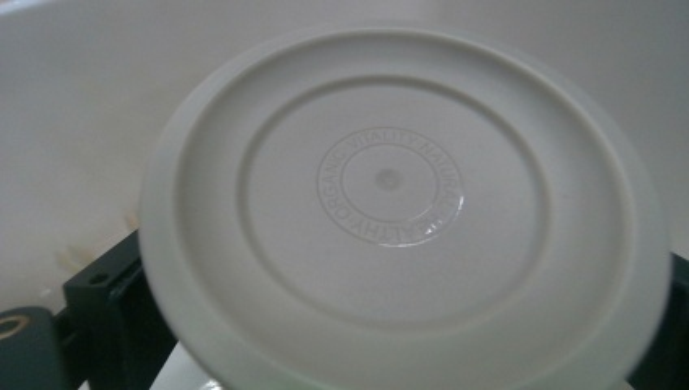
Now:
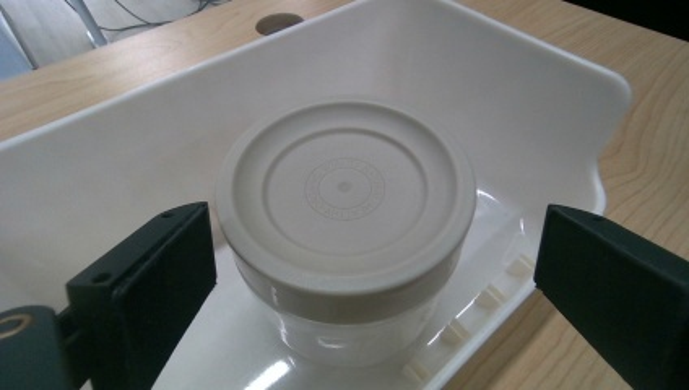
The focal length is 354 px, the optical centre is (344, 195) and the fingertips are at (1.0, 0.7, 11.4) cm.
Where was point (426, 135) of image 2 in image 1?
[544, 97]
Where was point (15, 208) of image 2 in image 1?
out of view
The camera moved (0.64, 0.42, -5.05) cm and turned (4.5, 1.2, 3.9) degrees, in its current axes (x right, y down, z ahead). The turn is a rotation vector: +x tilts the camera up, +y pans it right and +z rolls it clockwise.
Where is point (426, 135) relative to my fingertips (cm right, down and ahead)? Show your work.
In image 1: (544, 97)
Lens distortion: small
Corrected for the turn = (544, 97) rotated by (-4.5, -1.2, -3.9) degrees = (525, 115)
Shift in x = 525 - 426 = 99 px
Pixels from centre = 525 - 344 = 181 px
Depth = (focal length * move right - pixels from centre * move ahead) / shift = (354 * 0.64 - 181 * (-5.05)) / 99 = (226.56 - (-914.05)) / 99 = 1140.61 / 99 = 11.5 cm
Right of the camera = (x - centre x) * depth / focal length = (426 - 344) * 11.5 / 354 = 2.7 cm
Down from the camera = (y - centre y) * depth / focal length = (135 - 195) * 11.5 / 354 = -1.9 cm
From the fingertips = (right, down, depth) - fingertips = (2.7, -1.9, 11.5) - (1.0, 0.7, 11.4) = (1.7, -2.6, 0.1) cm
Would closing now pinch that exact spot? no
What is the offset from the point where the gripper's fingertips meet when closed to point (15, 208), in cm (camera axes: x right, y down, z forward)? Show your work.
In image 1: out of view, so can't triangulate
Depth: about 13.0 cm
Right of the camera = (x - centre x) * depth / focal length = (15 - 344) * 13.0 / 354 = -12.1 cm
Down from the camera = (y - centre y) * depth / focal length = (208 - 195) * 13.0 / 354 = 0.5 cm
From the fingertips = (right, down, depth) - fingertips = (-12.1, 0.5, 13.0) - (1.0, 0.7, 11.4) = (-13.1, -0.2, 1.6) cm
Would closing now pinch that exact spot? no
